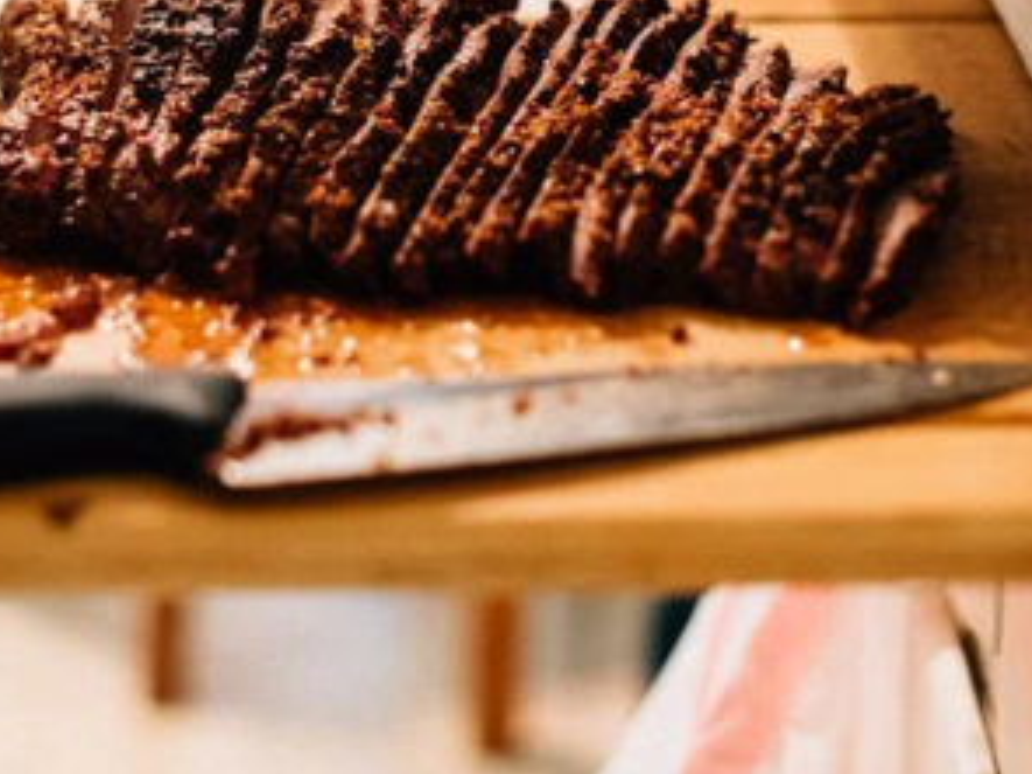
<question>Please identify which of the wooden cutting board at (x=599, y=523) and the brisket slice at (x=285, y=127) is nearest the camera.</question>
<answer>wooden cutting board</answer>
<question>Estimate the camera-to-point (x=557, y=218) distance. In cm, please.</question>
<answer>85.2</answer>
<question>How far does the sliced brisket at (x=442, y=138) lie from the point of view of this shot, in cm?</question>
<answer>88.6</answer>
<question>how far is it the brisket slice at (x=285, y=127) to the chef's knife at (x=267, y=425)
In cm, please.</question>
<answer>11.6</answer>
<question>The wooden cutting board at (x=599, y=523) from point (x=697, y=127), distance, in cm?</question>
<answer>15.2</answer>
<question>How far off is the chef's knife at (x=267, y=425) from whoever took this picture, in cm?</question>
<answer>78.8</answer>
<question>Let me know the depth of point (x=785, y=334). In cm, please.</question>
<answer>83.6</answer>
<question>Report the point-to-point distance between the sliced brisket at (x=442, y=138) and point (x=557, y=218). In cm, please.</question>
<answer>4.8</answer>
